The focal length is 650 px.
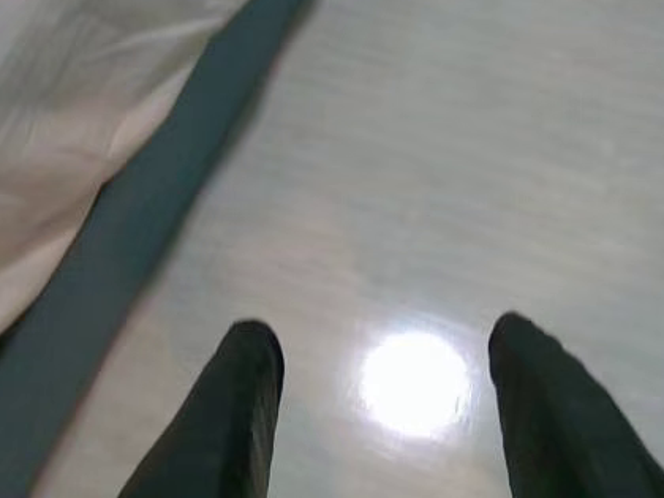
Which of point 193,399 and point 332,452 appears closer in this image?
point 193,399

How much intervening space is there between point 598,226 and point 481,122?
216mm

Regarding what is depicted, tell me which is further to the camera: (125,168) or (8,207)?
(125,168)

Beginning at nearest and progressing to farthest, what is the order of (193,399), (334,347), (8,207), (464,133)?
(193,399) → (8,207) → (334,347) → (464,133)

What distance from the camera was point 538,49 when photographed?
98.7cm

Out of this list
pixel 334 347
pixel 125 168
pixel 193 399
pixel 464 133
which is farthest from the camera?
pixel 464 133

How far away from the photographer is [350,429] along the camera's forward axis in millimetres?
737

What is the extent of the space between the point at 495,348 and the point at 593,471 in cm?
3.2

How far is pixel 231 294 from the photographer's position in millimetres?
825

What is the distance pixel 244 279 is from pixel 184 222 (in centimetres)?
12.3

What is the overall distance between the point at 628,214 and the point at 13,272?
2.447 ft

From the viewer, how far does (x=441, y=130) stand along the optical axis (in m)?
0.922

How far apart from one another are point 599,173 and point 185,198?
0.565 metres

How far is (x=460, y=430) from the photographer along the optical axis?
73.1cm

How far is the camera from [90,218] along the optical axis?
0.642 meters

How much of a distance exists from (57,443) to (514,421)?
787mm

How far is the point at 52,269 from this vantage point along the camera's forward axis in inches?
23.48

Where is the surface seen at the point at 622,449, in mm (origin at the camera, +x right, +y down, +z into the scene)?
(31, 22, 69)

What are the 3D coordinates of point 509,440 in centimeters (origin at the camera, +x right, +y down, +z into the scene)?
(2.5, 2.7, 9.1)

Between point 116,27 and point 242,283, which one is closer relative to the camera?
point 116,27

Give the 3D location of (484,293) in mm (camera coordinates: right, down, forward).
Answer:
(190, 57, 815)

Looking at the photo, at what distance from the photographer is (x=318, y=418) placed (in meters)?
0.745

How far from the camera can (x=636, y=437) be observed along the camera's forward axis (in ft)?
0.235
